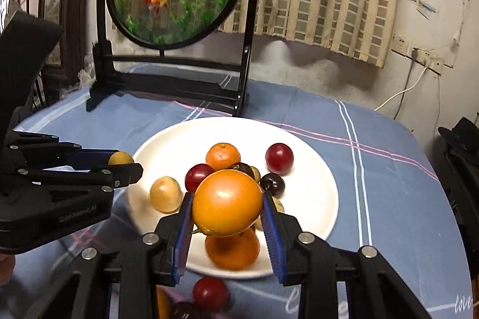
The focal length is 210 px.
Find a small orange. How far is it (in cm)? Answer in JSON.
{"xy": [236, 252], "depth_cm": 14.7}
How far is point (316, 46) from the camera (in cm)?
79.2
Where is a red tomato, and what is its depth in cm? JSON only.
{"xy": [211, 296], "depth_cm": 14.0}
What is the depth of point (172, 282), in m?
0.062
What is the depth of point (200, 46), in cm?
101.2
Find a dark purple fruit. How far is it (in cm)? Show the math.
Location: (271, 183)
Endpoints: (262, 176), (283, 191)
Apparent size = √((283 - 262)² + (191 - 176)²) = 26 px
Real size ≈ 3.1 cm
Depth = focal length · real size / apparent size = 210 · 3.1 / 26 = 25.0 cm
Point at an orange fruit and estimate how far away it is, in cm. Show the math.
Location: (227, 205)
Endpoints: (192, 203), (262, 203)
Apparent size = 262 - 192 = 70 px
Real size ≈ 3.6 cm
Depth = focal length · real size / apparent size = 210 · 3.6 / 70 = 10.8 cm
